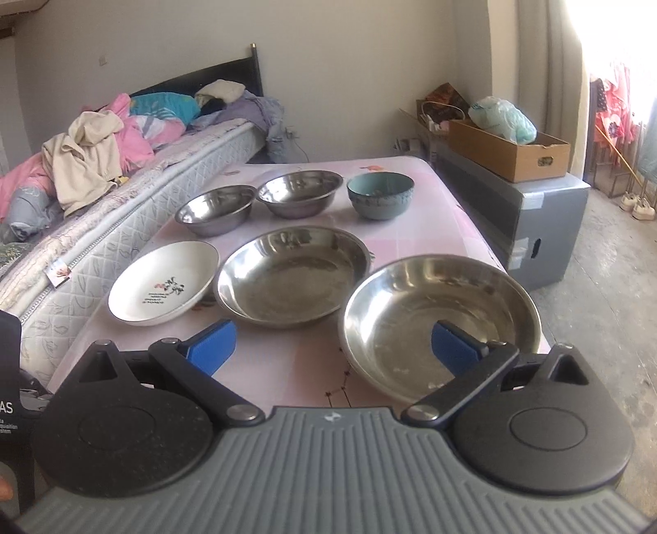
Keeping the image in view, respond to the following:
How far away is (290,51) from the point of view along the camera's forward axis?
5.699 feet

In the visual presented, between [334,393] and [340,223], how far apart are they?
317 mm

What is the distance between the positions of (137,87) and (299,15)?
141.9 centimetres

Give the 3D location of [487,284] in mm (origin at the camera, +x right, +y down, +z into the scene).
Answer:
(169, 37, 306)

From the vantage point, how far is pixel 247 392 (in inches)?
10.33

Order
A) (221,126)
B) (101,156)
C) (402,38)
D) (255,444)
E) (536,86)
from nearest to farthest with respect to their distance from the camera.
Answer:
(255,444)
(101,156)
(536,86)
(221,126)
(402,38)

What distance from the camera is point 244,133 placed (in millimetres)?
1608

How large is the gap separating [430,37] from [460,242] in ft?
6.084

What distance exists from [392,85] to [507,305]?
6.319 ft

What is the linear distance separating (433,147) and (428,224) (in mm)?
1373

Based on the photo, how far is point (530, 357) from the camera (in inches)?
3.04

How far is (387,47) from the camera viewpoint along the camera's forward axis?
166.4cm

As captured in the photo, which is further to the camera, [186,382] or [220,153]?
[220,153]

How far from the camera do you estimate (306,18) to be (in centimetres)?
159.5

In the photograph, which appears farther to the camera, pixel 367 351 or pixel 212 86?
pixel 212 86

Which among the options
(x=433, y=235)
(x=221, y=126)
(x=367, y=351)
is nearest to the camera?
(x=367, y=351)

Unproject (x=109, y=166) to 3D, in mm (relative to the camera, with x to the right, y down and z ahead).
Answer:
(-834, -315, 896)

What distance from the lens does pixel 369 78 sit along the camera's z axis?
1799 millimetres

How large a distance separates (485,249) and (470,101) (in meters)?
1.556

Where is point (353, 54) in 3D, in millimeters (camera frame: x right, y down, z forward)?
(139, -1285, 1717)

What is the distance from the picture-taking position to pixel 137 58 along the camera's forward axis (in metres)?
1.727

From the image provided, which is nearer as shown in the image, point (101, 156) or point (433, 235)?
point (433, 235)

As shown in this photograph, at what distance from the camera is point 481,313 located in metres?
0.297
